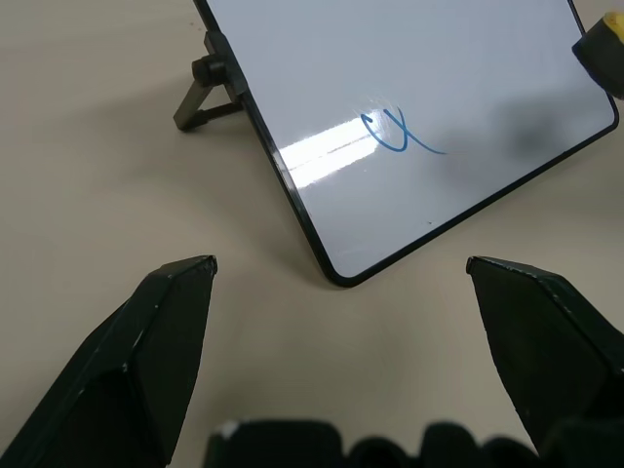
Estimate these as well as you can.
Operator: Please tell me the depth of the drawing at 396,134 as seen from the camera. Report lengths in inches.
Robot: 8.5
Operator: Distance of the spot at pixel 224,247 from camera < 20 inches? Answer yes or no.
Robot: Yes.
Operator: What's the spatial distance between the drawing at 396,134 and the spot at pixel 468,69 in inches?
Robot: 3.1
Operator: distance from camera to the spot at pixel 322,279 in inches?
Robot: 7.7
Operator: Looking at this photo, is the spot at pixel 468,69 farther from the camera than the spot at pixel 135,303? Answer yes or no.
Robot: Yes.
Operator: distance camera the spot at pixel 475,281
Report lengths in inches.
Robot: 4.0
